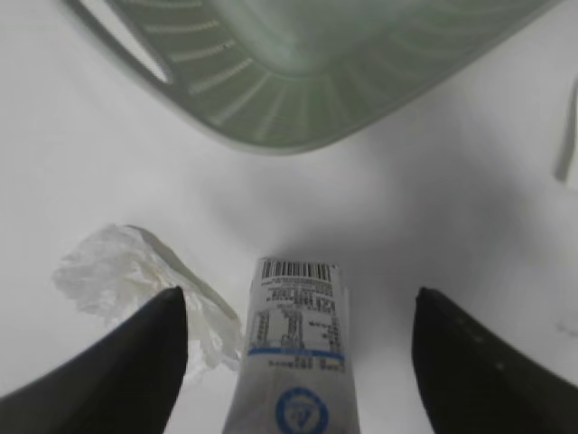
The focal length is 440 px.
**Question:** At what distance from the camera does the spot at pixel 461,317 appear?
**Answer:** About 100 mm.

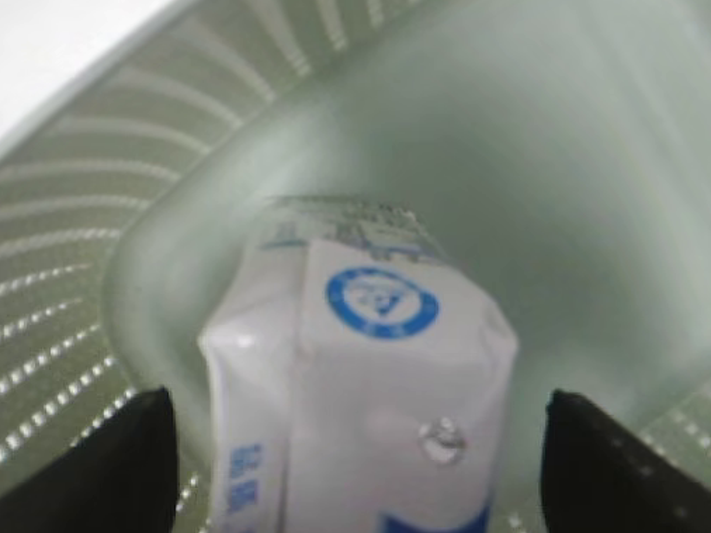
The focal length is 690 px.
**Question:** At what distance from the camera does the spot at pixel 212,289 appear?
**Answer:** About 188 mm.

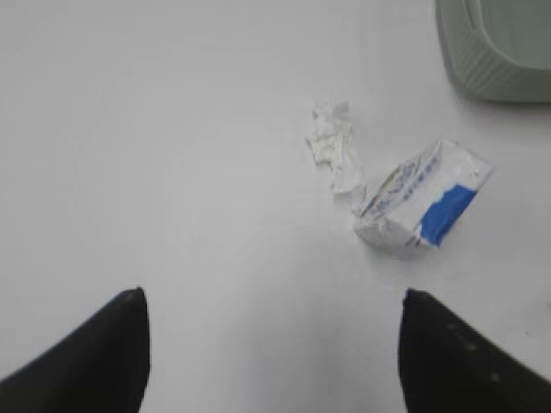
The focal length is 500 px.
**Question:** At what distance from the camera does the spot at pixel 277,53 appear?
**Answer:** About 426 mm.

